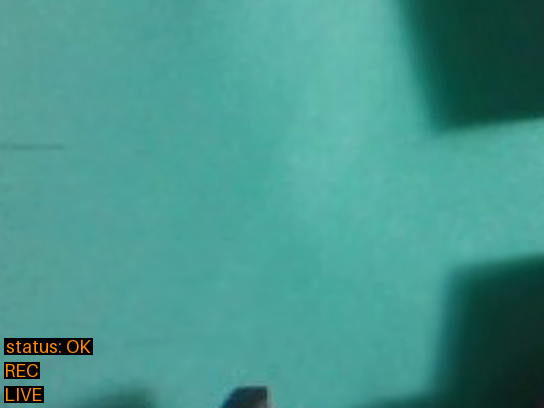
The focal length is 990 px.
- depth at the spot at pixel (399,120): 14.4 centimeters
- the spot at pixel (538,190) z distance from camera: 13.9 centimeters
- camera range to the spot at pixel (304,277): 14.7 centimeters
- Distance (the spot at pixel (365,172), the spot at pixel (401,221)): 0.9 centimeters
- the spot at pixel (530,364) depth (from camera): 13.8 centimeters
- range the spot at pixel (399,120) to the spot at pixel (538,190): 2.3 centimeters
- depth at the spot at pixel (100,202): 15.5 centimeters
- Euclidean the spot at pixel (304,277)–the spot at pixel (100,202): 3.3 centimeters
